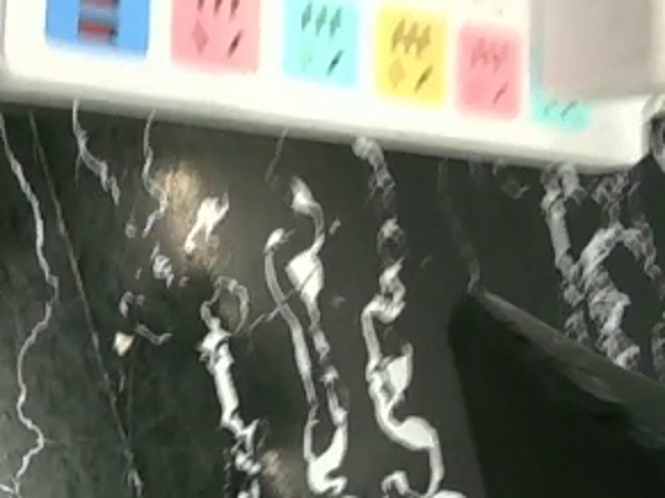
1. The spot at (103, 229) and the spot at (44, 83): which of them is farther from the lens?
It would be the spot at (103, 229).
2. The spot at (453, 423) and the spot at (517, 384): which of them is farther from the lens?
It would be the spot at (453, 423).
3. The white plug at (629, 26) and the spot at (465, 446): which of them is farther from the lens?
It would be the spot at (465, 446).
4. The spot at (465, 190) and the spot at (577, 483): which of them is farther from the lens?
It would be the spot at (465, 190).
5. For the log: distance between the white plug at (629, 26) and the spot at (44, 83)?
21.9 cm
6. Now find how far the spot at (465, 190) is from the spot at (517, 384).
The distance is about 27.7 cm.
